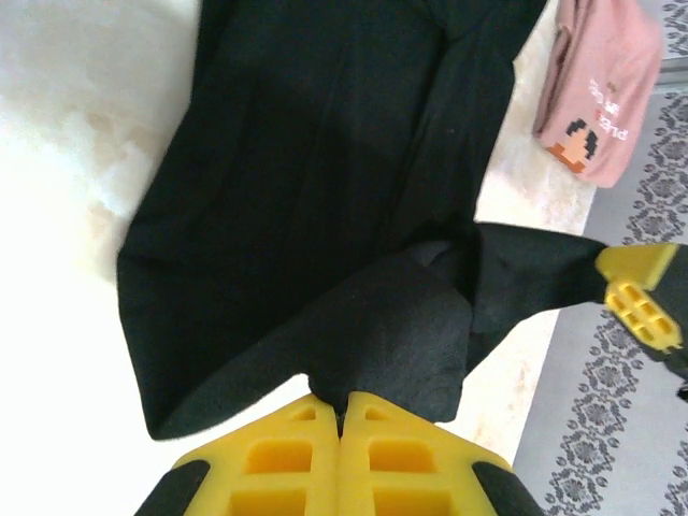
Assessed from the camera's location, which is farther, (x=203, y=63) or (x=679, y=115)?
(x=679, y=115)

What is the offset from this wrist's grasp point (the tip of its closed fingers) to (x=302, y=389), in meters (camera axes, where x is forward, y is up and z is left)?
(0.187, -0.051, 0.024)

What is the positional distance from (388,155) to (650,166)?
1.927 feet

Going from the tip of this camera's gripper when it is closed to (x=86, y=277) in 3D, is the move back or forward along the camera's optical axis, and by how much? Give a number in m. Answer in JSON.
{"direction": "forward", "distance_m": 0.084}

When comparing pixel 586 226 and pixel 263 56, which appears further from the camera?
pixel 586 226

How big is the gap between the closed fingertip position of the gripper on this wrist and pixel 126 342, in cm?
14.0

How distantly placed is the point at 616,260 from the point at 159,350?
267mm

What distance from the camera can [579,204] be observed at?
59.2 centimetres

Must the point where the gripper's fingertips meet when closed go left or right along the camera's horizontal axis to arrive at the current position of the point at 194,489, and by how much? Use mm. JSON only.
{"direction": "left", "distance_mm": 20}

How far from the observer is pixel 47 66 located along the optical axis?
15.5cm

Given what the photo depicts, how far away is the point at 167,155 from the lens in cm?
18.7

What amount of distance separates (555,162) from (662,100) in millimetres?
330

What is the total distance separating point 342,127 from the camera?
254mm

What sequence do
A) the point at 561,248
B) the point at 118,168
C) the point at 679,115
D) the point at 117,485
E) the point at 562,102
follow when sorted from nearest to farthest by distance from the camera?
the point at 118,168 → the point at 117,485 → the point at 561,248 → the point at 562,102 → the point at 679,115

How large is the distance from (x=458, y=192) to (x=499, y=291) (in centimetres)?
14.5

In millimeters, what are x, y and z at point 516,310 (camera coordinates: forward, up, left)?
(246, -28, -105)

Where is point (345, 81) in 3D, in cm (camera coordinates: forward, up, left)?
(24.7, 10.6, -0.5)

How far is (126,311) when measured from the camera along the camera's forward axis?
18.8cm

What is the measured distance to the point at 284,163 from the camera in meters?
0.232

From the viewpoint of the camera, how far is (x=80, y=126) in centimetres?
16.6

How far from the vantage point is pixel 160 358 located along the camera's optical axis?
0.198m

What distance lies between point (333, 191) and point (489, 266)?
0.101 metres

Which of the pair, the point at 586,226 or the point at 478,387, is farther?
the point at 586,226

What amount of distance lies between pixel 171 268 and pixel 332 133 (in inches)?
4.72

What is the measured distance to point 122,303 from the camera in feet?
0.612

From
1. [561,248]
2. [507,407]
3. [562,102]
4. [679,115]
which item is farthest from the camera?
[679,115]

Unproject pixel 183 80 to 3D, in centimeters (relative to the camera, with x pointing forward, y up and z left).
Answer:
(18.9, 8.2, 6.9)
